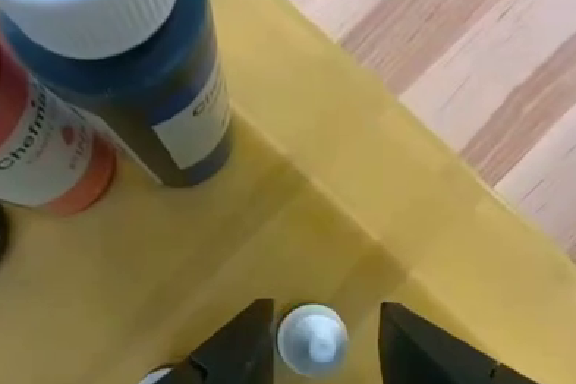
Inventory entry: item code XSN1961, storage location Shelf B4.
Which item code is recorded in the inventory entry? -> XSN1961
How far is the yellow tray located at (463, 208) laterally from where the fingertips are? -> Right: 4.7 cm
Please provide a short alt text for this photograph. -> A black gripper is positioned over a yellow tray holding a blue bottle, a red-orange bottle and a small white-topped item.
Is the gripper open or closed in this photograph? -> The gripper is open.
If we only count the gripper's forward direction, how far is the yellow tray located at (463, 208) from the fingertips? -> 5.5 cm
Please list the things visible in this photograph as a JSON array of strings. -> ["yellow tray", "blue bottle with white cap", "red-orange bottle with white label", "small round white-topped item", "black gripper fingers", "wood-grain surface"]
